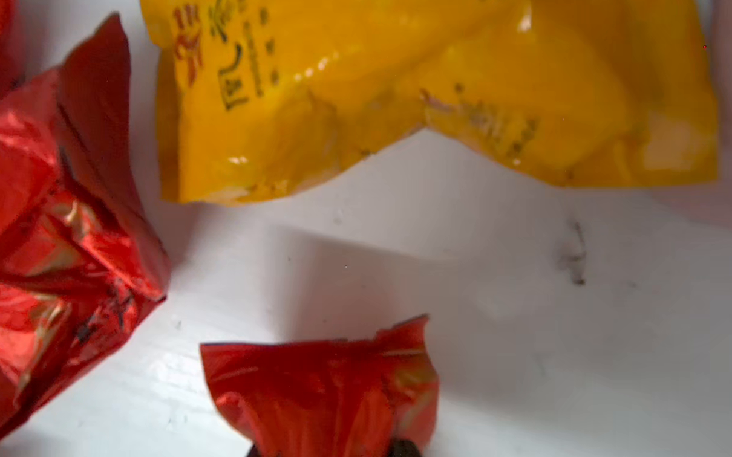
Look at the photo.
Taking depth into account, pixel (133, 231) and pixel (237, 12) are 0.054 metres apart.
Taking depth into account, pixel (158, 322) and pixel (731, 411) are 0.161 metres apart.
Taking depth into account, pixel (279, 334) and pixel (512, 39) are 0.091 metres apart.
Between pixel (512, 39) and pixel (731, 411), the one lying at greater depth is pixel (731, 411).
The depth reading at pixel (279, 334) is 0.119 metres.
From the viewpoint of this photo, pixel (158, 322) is 0.119 metres away.
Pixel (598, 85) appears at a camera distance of 0.070 metres.
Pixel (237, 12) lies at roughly 0.070 metres from the camera.
